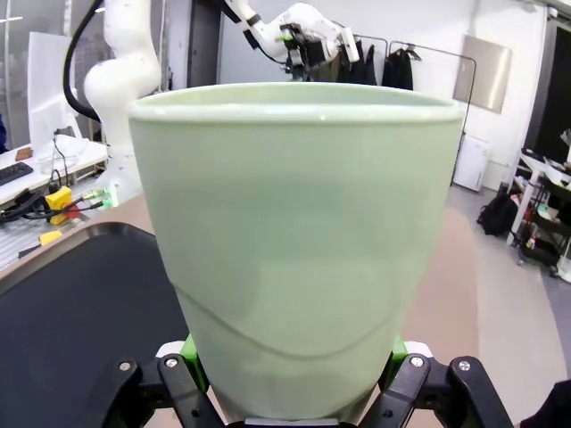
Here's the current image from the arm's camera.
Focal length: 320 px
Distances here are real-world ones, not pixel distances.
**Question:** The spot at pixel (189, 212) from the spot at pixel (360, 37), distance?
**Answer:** 3.92 m

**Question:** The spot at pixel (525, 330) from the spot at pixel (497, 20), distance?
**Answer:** 3.17 m

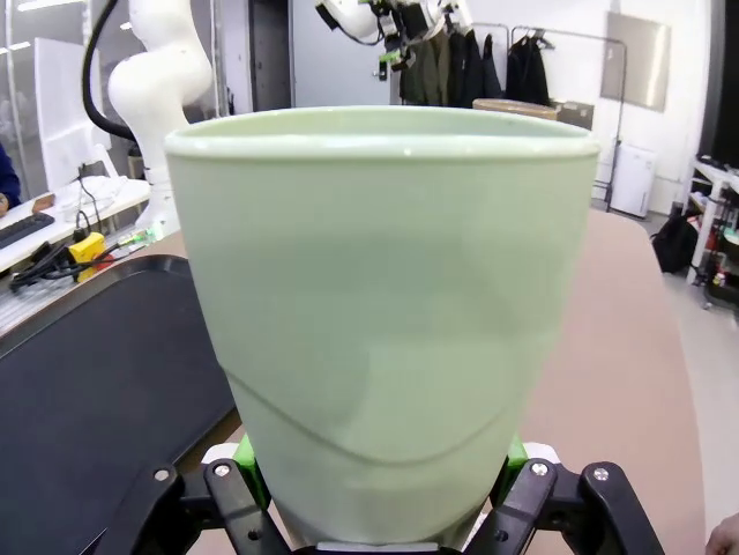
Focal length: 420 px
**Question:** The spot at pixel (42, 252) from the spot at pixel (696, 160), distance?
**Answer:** 3.33 m

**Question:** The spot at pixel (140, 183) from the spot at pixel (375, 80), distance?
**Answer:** 3.11 m

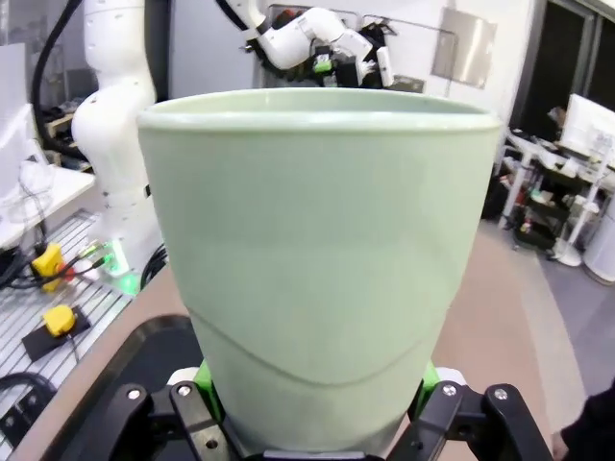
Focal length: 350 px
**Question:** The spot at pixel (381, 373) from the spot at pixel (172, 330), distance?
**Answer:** 0.39 m

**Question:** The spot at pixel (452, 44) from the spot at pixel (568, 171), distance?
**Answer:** 1.86 m

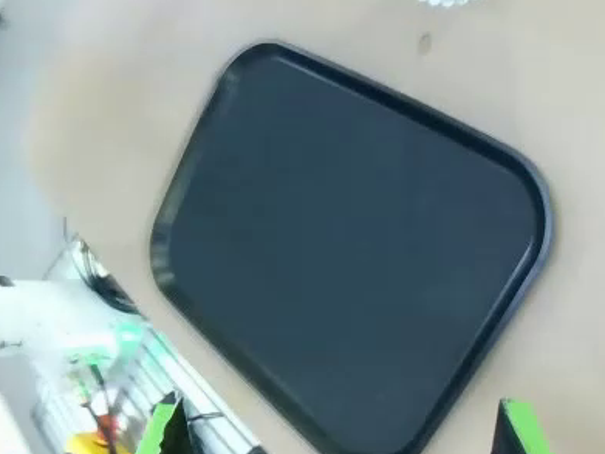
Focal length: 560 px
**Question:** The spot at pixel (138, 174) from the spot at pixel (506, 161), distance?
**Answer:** 0.40 m

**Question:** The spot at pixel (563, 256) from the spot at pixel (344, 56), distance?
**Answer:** 0.24 m

